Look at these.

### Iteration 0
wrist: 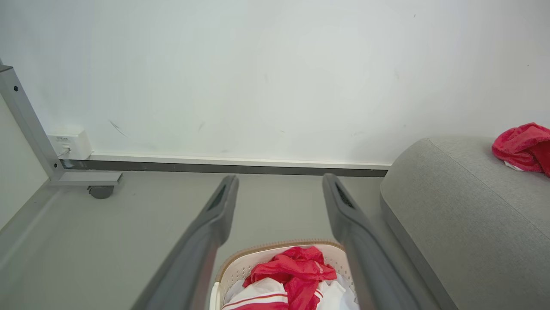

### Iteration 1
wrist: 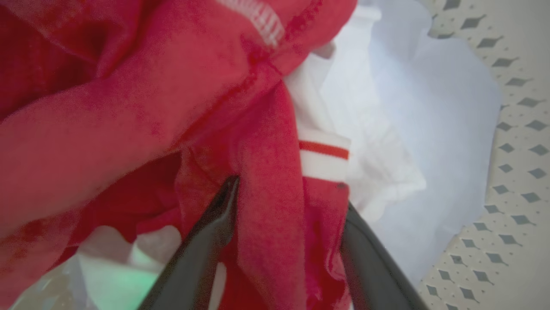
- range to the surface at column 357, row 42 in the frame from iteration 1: 11.2 centimetres
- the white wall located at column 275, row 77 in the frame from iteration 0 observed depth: 64.7 centimetres
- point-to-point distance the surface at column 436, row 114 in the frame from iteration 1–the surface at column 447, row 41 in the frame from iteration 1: 4.2 centimetres
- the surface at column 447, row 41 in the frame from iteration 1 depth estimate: 10.3 centimetres
